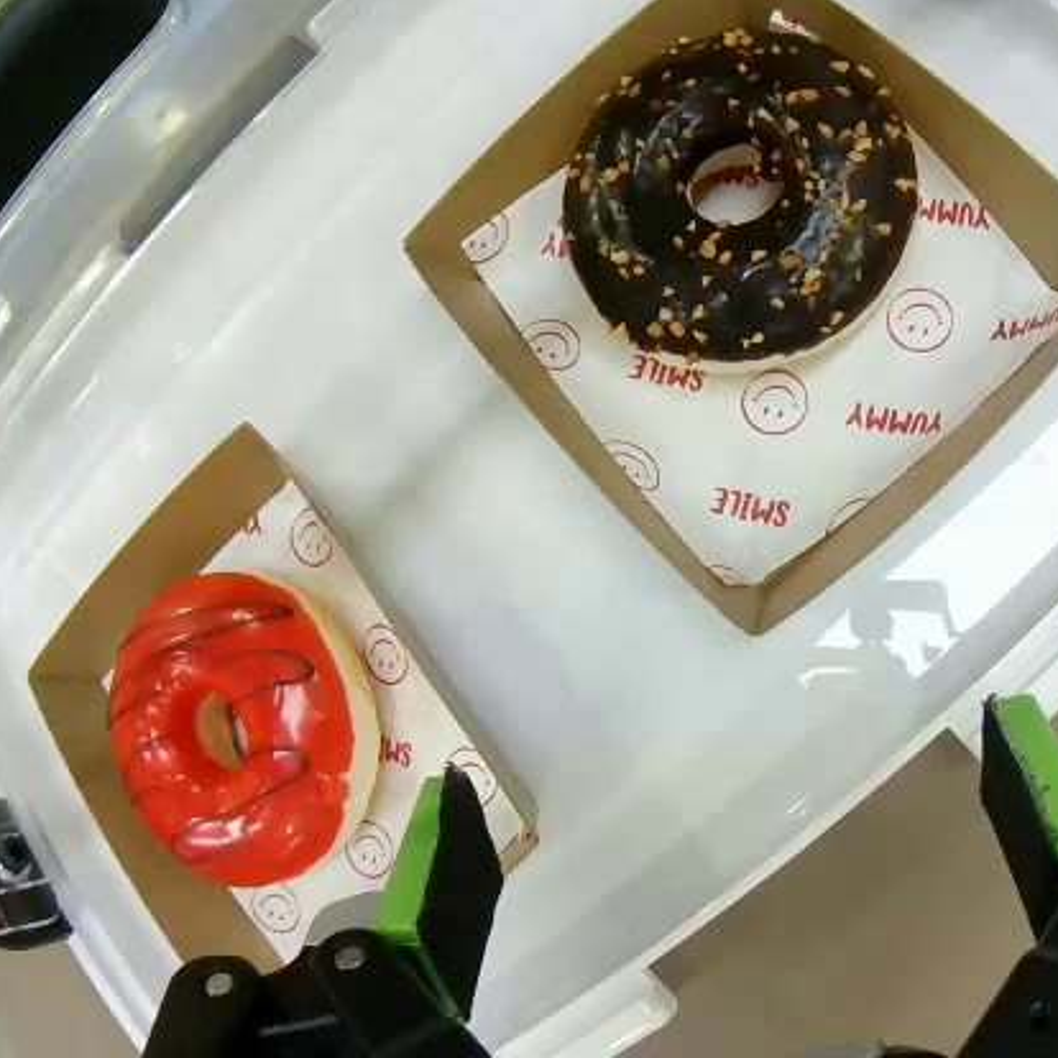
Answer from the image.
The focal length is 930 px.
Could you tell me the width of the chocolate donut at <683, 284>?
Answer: approx. 90 mm
